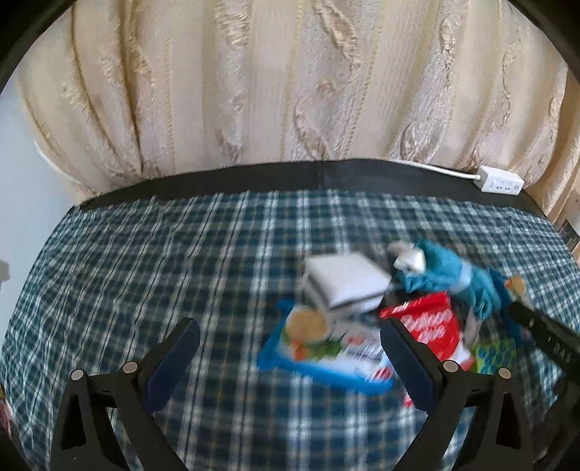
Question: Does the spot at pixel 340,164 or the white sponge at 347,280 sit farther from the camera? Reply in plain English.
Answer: The more distant is the spot at pixel 340,164.

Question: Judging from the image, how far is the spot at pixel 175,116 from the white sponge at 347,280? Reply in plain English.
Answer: Estimated: 31.6 centimetres.

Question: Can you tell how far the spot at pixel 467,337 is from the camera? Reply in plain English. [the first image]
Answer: 13.6 centimetres from the camera.

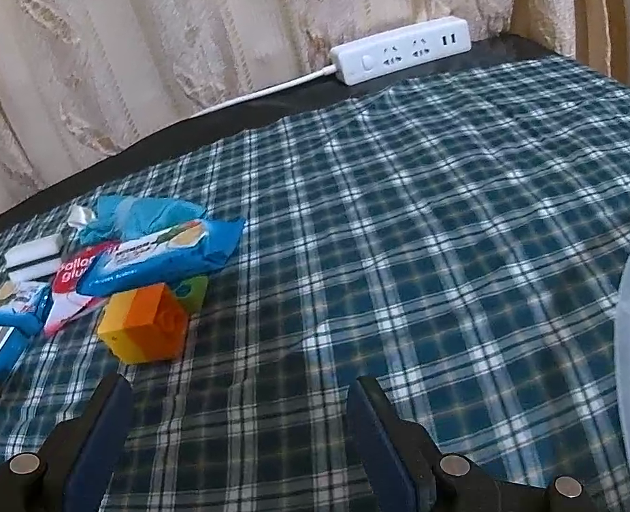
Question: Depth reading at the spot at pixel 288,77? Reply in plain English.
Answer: 49.6 centimetres.

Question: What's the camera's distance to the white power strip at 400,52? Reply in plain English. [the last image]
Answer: 45.6 centimetres.

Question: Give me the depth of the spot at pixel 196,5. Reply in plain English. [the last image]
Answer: 40.4 centimetres, roughly.

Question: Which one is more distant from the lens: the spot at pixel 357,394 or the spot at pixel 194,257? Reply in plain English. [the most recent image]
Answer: Looks like the spot at pixel 194,257.

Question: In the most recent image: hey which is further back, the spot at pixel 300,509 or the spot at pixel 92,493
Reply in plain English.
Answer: The spot at pixel 300,509 is more distant.

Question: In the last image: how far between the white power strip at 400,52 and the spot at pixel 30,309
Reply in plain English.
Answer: They're about 47.1 centimetres apart.

